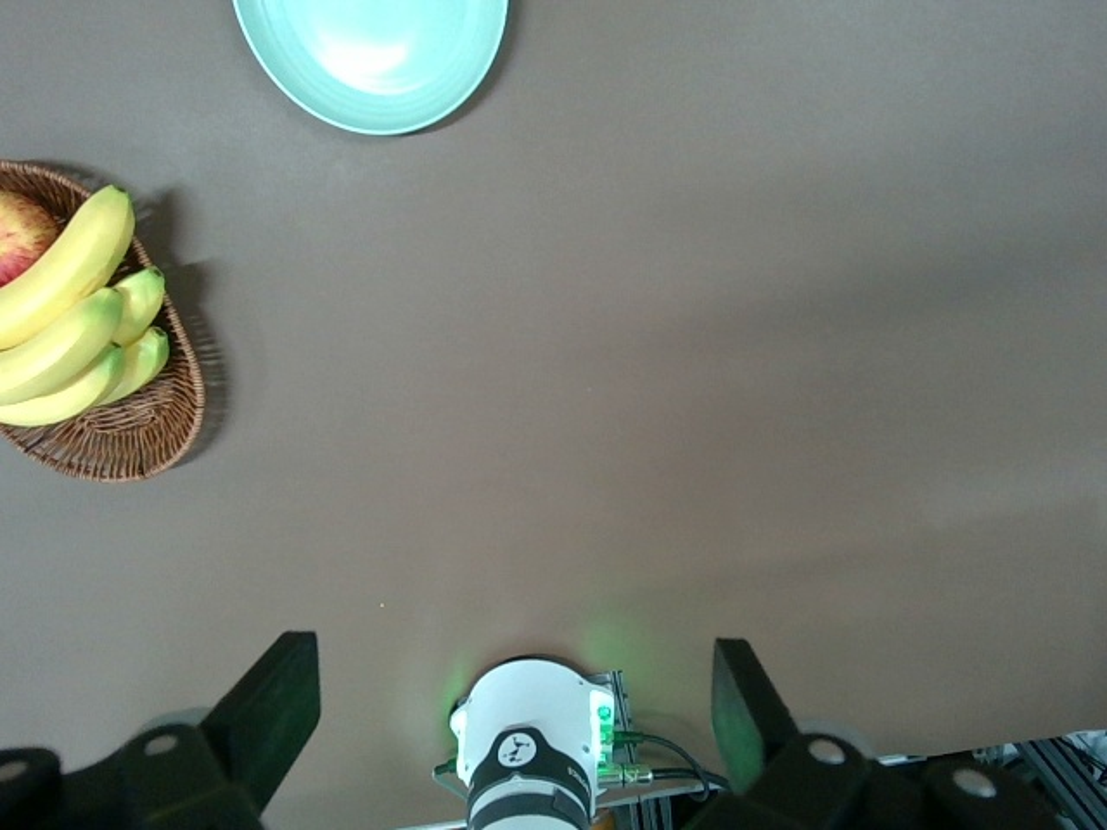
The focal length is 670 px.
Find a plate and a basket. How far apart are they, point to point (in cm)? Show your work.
Plate: at (377, 68), depth ≈ 51.2 cm
Basket: at (128, 440), depth ≈ 62.1 cm
Gap across the image ≈ 39.0 cm
Depth gap = 62.1 - 51.2 = 10.9 cm
Straight-line distance = √(gap across the image² + depth gap²) = √(39.0² + 10.9²) = 40.5 cm
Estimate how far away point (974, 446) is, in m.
0.653
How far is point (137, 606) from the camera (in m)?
0.707
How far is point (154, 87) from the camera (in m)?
0.519
